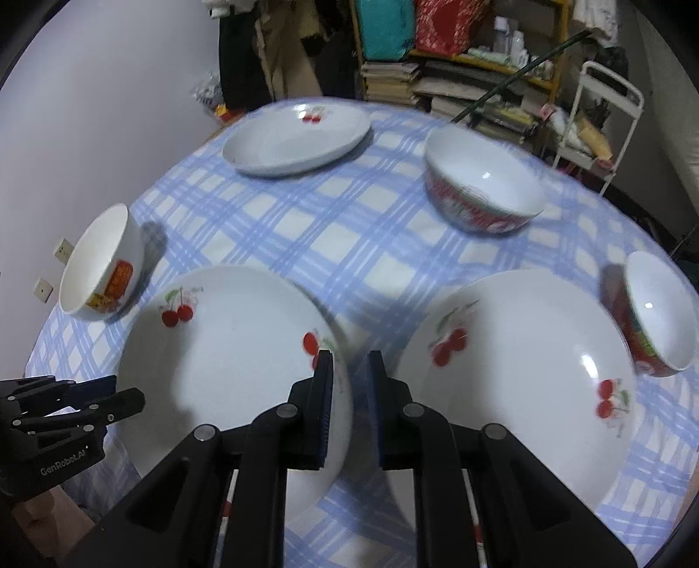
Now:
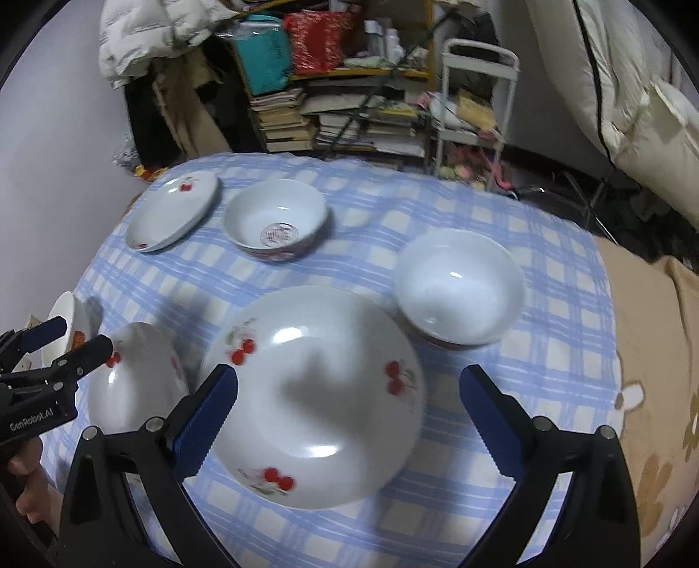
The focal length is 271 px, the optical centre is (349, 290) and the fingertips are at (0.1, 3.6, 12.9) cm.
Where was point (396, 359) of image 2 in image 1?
[611, 379]
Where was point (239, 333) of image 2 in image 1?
[454, 319]
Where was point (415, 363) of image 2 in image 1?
[632, 385]
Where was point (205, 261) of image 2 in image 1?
[370, 203]
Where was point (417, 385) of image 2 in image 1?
[630, 408]
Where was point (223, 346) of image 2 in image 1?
[430, 335]
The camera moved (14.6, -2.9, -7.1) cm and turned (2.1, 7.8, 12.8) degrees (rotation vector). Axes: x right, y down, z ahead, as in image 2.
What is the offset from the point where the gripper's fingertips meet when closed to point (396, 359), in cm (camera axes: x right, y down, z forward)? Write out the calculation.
In image 1: (611, 379)
Lens distortion: too large to triangulate
Estimated depth ≈ 21.1 cm
Right of the camera ≈ 3.8 cm
Down from the camera ≈ 5.6 cm
Offset = (right, down, depth) − fingertips = (3.8, 5.6, 21.1) − (0.1, 3.6, 12.9) = (3.7, 2.0, 8.2) cm
Is that point where the fingertips would close? no
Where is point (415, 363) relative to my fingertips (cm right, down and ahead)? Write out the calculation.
In image 1: (632, 385)
Lens distortion: too large to triangulate
Estimated depth ≈ 19.6 cm
Right of the camera ≈ 5.0 cm
Down from the camera ≈ 5.6 cm
Offset = (right, down, depth) − fingertips = (5.0, 5.6, 19.6) − (0.1, 3.6, 12.9) = (4.9, 2.0, 6.7) cm
Is that point where the fingertips would close? no
